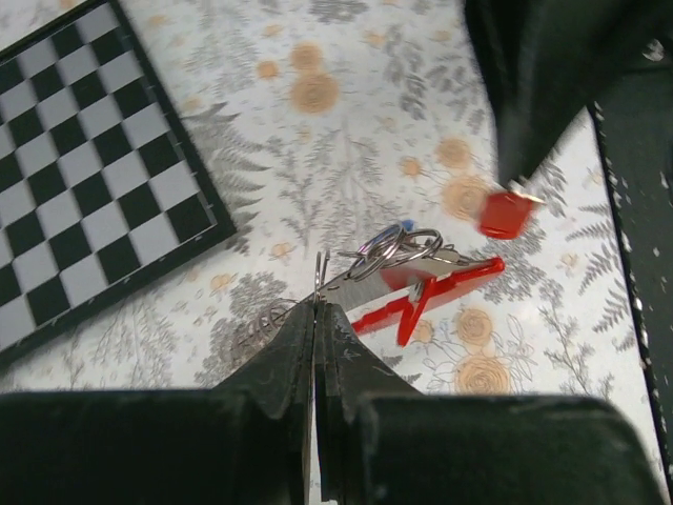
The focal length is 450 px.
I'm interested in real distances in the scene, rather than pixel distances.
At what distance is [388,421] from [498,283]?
0.346 meters

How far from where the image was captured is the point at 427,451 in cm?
3.1

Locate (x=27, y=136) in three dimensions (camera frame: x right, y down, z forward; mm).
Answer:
(-301, -113, 432)

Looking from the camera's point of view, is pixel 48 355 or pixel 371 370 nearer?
pixel 371 370

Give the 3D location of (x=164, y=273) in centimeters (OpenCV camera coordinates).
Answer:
(-14.5, 1.7, 37.8)

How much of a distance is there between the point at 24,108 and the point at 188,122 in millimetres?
169

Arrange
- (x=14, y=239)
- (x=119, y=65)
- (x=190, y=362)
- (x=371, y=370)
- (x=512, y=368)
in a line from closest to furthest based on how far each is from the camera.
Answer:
(x=371, y=370), (x=512, y=368), (x=190, y=362), (x=14, y=239), (x=119, y=65)

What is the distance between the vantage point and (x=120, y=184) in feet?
1.324

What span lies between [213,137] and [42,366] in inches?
10.13

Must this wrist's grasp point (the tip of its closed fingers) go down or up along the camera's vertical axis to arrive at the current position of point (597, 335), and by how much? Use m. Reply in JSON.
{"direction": "down", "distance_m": 0.041}

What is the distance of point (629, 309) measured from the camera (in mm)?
338

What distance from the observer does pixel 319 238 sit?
1.267ft

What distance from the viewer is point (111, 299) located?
1.235 ft

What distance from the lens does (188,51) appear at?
1.502 ft

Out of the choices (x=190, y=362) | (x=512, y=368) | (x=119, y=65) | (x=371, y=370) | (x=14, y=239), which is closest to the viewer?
(x=371, y=370)

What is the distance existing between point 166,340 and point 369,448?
38.3 centimetres

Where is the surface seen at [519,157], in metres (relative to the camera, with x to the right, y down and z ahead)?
(0.070, -0.036, 0.174)

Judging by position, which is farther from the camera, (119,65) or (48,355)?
(119,65)

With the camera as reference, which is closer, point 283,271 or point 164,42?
point 283,271

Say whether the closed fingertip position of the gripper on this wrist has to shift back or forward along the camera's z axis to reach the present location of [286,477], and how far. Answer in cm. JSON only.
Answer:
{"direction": "back", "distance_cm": 9.5}

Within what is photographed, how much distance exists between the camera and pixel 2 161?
1.407ft

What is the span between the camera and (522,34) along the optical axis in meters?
0.156

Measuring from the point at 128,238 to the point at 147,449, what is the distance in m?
0.396

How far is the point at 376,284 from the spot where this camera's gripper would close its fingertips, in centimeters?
2.2

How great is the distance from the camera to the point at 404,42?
1.394 feet

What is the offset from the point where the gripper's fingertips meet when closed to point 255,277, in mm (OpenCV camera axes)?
(-65, 1, 236)

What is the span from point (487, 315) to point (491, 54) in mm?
223
